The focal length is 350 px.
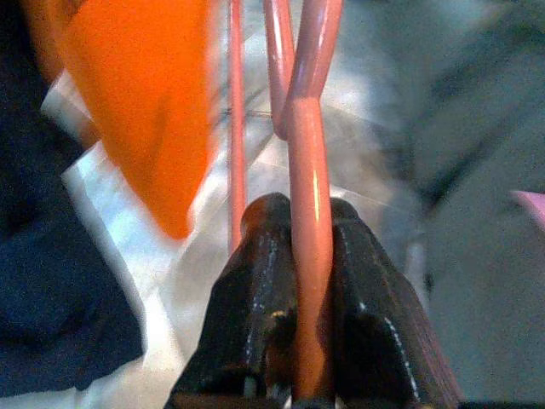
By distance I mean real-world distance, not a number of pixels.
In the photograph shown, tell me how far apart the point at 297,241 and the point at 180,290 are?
0.735 m

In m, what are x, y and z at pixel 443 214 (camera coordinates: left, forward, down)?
(-0.410, 0.831, 0.033)

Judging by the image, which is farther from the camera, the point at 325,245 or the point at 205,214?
the point at 205,214

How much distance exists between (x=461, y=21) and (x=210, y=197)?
2.436ft

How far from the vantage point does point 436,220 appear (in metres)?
0.848

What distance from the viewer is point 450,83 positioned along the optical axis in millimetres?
840

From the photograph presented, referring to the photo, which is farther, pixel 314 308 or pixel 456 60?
pixel 456 60

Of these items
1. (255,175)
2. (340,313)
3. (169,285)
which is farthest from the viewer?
(255,175)

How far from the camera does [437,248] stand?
82.0cm

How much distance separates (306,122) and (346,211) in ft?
0.074

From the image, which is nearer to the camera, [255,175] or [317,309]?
[317,309]

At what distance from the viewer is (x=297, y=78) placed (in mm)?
74

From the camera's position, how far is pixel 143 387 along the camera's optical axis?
627 millimetres

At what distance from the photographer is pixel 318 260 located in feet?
0.217

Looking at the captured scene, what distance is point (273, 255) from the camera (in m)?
0.064

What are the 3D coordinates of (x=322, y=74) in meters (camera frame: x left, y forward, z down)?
(-0.010, 0.073, -0.027)

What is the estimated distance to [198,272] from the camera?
77.6cm

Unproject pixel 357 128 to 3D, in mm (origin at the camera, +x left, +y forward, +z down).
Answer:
(-261, 1080, -229)

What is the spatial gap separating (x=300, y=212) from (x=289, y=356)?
1.06 inches

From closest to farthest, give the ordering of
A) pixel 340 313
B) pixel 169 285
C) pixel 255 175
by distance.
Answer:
pixel 340 313, pixel 169 285, pixel 255 175

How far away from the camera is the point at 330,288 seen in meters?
0.066
